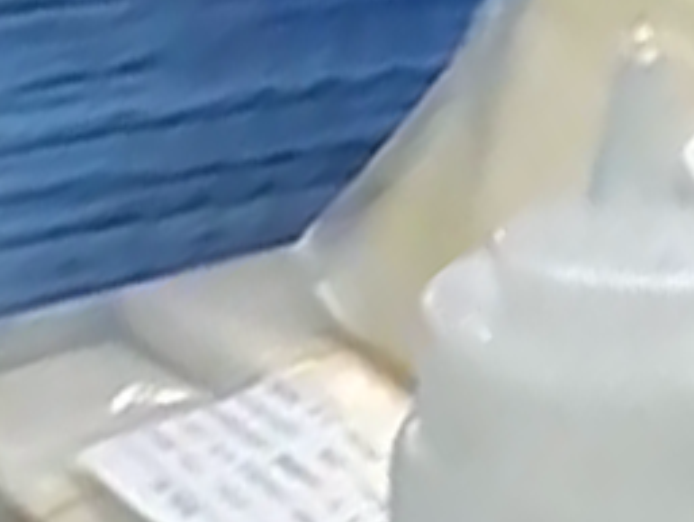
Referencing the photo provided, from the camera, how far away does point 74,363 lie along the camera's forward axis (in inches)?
25.90

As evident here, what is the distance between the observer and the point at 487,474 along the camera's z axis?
0.296 m

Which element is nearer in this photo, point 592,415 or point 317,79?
point 592,415

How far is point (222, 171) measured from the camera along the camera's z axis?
726 mm

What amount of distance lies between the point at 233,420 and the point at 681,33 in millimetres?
163

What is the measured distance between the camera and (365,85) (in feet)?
2.440

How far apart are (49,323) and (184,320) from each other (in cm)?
4.5

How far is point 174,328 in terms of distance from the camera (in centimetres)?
68.6

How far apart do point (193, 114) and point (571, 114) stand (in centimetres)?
17.8

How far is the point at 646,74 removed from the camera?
56.2 cm

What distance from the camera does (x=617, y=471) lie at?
0.291 meters

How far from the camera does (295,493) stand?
1.802 ft

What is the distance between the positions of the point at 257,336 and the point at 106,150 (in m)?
0.081

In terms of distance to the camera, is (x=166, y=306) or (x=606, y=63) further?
(x=166, y=306)

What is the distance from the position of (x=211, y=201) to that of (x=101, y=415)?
0.143 metres

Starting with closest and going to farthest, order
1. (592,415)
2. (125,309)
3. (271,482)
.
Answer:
1. (592,415)
2. (271,482)
3. (125,309)

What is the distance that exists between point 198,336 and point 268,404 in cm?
9.3

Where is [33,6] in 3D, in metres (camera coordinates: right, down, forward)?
(-0.100, -0.082, 0.666)

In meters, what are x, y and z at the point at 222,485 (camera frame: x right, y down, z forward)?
(-0.033, 0.060, 0.559)

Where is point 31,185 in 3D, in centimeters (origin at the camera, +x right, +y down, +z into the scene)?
(-10.5, -2.5, 68.9)

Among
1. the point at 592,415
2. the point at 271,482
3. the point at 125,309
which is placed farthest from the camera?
the point at 125,309

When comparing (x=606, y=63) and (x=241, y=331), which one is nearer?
(x=606, y=63)

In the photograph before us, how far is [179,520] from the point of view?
1.793 ft
